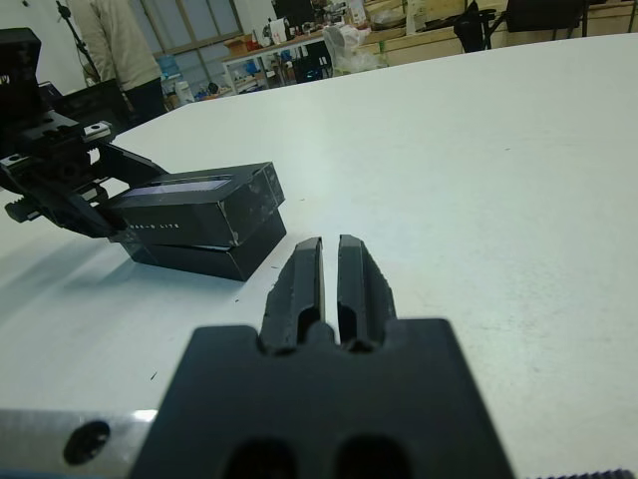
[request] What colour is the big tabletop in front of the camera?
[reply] The tabletop is white.
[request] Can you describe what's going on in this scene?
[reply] A dark gripper points out over a large, pale work surface, while another gripper at the left is at the end of a dark box that looks partly open. Behind the table, someone stands near a window in a cluttered room with a workbench and assorted equipment.
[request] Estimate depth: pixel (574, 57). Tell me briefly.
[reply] Depth: 37.4 centimetres.
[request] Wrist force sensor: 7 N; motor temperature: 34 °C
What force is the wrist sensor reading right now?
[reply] The wrist force sensor reads 7 N.
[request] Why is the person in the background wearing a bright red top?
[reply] The person's top is actually a pale beige or light grey, not bright red.
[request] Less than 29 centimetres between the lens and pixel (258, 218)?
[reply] yes
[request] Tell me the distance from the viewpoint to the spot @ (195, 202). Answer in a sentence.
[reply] The spot @ (195, 202) sits about 15.3 centimetres away.
